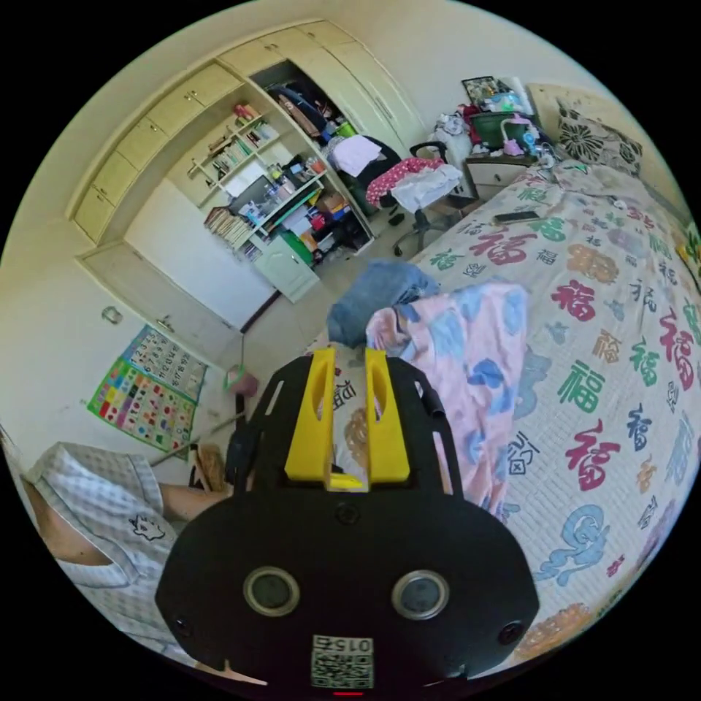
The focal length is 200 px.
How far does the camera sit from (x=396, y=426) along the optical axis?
0.244 feet

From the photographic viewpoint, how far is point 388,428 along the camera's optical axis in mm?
74

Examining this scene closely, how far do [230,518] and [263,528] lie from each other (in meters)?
0.011

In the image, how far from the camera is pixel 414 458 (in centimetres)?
6.4

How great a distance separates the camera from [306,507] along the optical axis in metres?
0.045

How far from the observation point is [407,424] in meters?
0.075

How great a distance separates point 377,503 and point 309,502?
1.8 centimetres

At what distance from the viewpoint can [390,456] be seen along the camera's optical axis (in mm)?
65

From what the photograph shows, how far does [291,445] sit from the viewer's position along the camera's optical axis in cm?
6.8

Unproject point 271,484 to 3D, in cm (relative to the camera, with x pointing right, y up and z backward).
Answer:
(-2.6, -4.1, -5.5)

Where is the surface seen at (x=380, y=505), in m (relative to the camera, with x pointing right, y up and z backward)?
(0.007, -0.040, -0.046)

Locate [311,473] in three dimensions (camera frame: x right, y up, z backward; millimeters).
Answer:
(-13, -38, -60)

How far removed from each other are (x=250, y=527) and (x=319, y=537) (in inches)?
0.73

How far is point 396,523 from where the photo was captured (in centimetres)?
4.2

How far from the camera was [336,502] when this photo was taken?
4.7 cm

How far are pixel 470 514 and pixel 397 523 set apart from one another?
2.2 centimetres
